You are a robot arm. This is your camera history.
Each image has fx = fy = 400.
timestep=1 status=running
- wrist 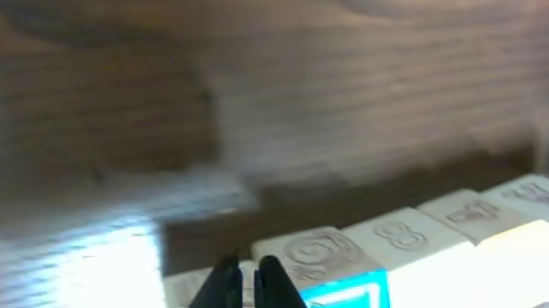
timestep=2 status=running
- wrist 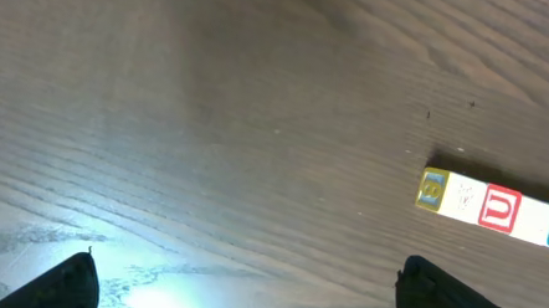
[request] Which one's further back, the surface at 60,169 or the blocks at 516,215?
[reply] the blocks at 516,215
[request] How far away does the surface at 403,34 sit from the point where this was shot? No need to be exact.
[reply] approximately 298 mm
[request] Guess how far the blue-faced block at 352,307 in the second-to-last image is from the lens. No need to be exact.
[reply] approximately 112 mm
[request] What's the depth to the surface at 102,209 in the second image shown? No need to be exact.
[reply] approximately 256 mm
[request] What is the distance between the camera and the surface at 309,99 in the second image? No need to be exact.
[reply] approximately 285 mm
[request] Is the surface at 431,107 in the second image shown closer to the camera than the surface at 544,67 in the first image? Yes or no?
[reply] no
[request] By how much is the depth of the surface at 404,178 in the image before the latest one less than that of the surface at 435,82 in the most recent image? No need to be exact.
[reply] 158 mm
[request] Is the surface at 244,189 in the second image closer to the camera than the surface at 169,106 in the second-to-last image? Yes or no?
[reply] no
